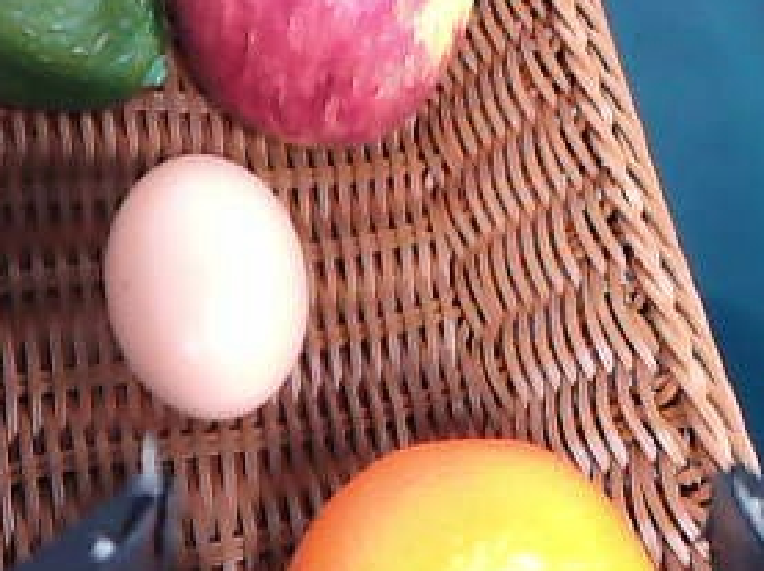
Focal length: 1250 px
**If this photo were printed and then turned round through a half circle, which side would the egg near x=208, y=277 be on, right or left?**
right

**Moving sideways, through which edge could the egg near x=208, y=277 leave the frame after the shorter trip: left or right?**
left

